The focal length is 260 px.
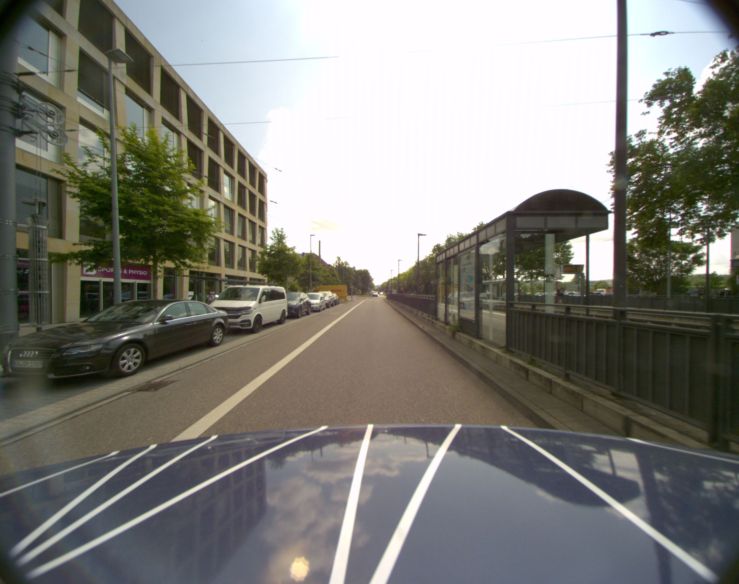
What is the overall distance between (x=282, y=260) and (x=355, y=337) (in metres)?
19.5

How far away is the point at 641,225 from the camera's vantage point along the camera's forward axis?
2203 cm

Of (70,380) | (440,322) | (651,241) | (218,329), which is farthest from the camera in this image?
(651,241)

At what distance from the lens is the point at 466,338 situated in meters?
6.86

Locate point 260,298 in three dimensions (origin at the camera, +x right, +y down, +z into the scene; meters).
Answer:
(-4.61, 0.15, 10.81)

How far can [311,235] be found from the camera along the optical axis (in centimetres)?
3176

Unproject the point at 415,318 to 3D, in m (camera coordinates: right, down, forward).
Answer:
(2.45, 1.27, 14.17)

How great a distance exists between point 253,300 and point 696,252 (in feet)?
169

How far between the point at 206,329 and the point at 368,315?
11.8 metres

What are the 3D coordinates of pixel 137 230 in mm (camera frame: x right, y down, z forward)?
(-8463, -2326, 9403)

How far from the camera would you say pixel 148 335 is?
5.50m

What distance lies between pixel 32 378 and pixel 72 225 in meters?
14.6

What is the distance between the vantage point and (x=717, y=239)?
71.6 feet

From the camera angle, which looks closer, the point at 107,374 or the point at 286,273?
the point at 107,374

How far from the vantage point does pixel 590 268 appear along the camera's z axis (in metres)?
4.65

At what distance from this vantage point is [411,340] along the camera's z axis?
8.51 metres

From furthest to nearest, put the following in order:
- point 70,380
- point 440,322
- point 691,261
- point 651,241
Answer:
point 691,261
point 651,241
point 440,322
point 70,380

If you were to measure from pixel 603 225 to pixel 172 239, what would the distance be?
15.3 m

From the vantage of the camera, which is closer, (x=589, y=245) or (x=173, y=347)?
(x=589, y=245)

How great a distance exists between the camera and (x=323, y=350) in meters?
7.58

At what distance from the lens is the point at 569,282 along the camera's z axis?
1395 inches

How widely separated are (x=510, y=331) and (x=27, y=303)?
40.1 feet

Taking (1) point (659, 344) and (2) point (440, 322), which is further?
(2) point (440, 322)
